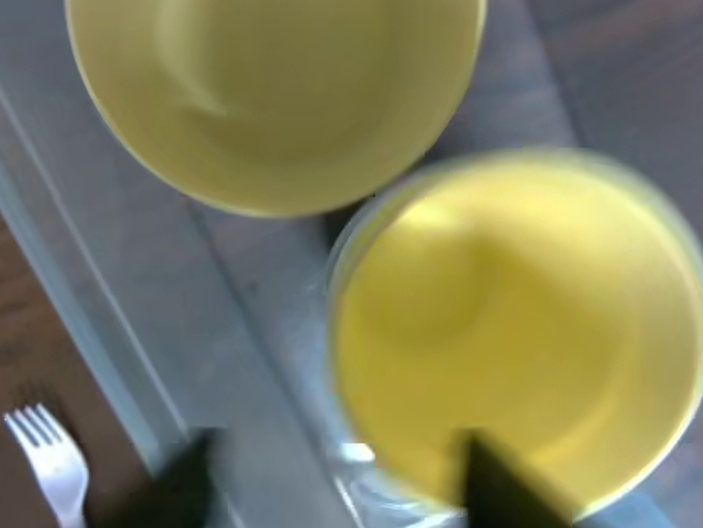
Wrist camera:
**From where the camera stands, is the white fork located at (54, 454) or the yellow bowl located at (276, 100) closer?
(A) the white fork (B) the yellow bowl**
B

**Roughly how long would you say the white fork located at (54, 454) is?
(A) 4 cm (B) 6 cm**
B

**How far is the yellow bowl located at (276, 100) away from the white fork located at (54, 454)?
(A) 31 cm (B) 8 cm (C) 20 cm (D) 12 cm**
C

